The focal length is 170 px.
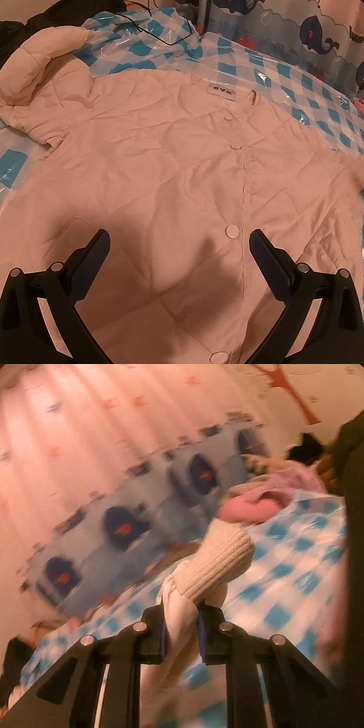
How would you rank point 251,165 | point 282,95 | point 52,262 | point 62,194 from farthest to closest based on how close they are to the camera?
point 282,95 → point 251,165 → point 62,194 → point 52,262

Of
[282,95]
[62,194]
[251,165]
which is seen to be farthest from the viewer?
[282,95]

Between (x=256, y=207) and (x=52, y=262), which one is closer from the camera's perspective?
(x=52, y=262)

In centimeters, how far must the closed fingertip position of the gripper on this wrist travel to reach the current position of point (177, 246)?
2.1

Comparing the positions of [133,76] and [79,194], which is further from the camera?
[133,76]

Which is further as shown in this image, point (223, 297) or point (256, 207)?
point (256, 207)

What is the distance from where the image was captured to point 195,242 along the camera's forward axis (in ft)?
0.47

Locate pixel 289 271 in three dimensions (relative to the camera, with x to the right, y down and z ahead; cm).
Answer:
(5.2, 4.3, 6.3)

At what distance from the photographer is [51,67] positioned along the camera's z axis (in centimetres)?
18.7

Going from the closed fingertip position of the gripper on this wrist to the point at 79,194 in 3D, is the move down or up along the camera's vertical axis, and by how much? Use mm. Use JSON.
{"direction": "up", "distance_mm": 23}

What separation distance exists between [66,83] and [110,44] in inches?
7.89

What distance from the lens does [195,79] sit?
34.3 centimetres

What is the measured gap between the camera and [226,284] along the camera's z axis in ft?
0.41

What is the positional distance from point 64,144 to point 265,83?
1.650ft

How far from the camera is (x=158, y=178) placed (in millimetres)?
170

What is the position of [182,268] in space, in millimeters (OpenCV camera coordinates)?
(0, 71, 128)

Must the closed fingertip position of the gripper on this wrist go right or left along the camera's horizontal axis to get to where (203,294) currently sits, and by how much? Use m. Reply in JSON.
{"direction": "right", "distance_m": 0.021}

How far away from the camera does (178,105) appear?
0.867 ft

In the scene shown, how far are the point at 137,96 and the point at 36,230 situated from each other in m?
0.24

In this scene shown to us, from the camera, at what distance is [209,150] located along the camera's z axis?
205mm

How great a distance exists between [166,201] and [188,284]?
77 millimetres

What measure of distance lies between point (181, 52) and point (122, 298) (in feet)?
1.87

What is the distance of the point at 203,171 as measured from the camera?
183mm

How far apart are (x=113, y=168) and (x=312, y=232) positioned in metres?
0.26

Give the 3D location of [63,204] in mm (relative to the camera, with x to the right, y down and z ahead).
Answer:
(-115, 22, 137)

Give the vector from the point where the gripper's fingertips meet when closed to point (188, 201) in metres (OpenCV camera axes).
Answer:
(0.009, -0.016, 0.031)

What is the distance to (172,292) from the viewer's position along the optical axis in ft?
0.38
